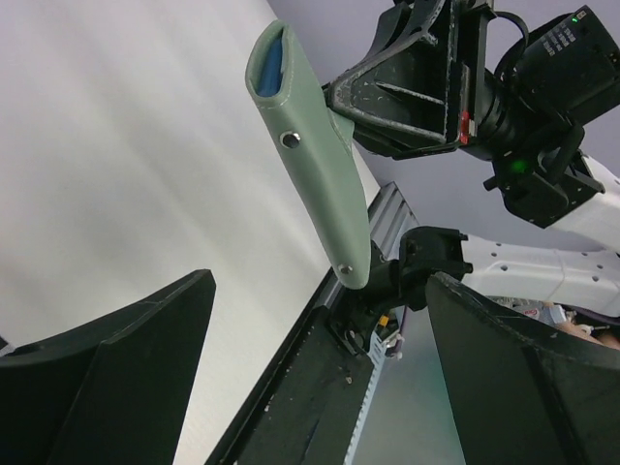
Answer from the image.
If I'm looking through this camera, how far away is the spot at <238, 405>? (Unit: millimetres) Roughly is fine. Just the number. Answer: 333
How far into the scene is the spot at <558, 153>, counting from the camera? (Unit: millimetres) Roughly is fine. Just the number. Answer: 289
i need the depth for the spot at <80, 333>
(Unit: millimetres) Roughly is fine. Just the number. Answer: 85
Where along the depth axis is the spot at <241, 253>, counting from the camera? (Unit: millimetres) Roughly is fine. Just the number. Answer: 398
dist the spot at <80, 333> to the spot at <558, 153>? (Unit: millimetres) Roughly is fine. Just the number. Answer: 327
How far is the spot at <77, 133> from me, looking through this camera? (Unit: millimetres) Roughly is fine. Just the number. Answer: 305
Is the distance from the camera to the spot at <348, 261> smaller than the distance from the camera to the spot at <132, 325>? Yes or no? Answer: no
